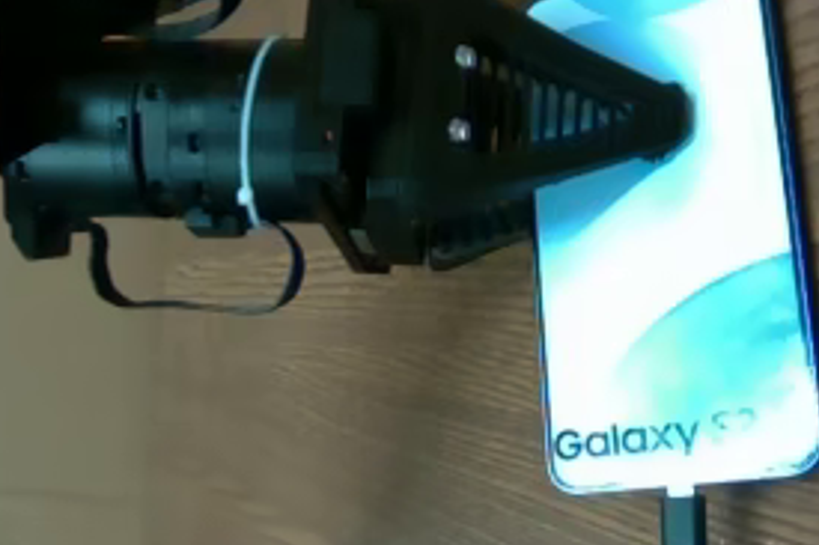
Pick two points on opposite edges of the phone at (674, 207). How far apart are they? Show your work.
Physical size ≈ 7.9 cm
Edges: (536, 222), (796, 195)
Size in pixels = √((796 - 536)² + (222 - 195)²) = 261 px
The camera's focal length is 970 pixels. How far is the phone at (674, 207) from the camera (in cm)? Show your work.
Depth = focal length × physical size / size in pixels = 970 × 7.9 / 261 = 29.4 cm
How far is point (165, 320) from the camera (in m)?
0.917
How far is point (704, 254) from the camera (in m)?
0.269
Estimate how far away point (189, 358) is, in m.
0.826
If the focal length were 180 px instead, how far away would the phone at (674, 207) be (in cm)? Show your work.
Depth = focal length × physical size / size in pixels = 180 × 7.9 / 261 = 5.4 cm
